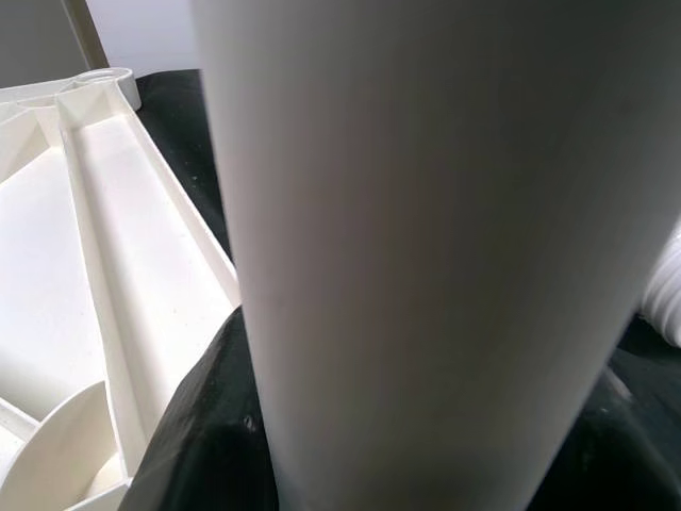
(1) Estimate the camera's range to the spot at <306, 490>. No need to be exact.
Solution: Approximately 6 cm.
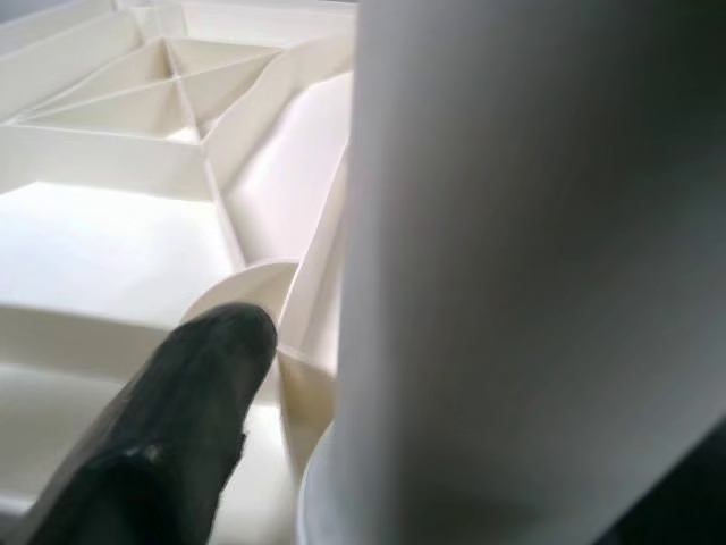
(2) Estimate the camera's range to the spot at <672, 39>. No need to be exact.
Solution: Approximately 4 cm.
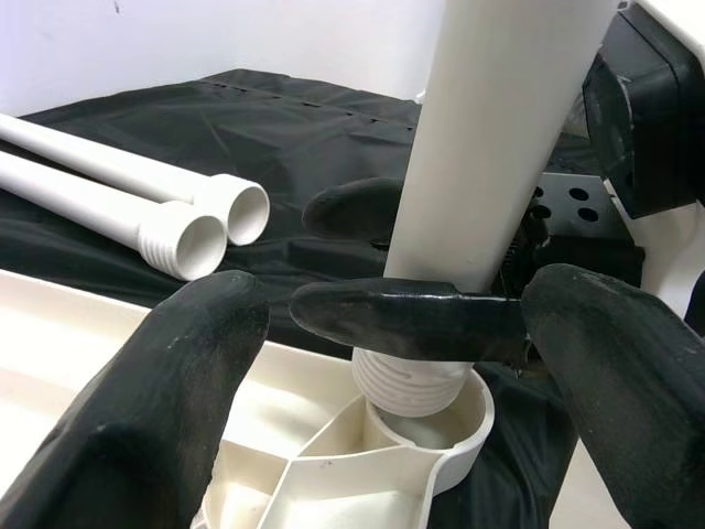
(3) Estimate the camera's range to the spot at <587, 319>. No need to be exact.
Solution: Approximately 8 cm.
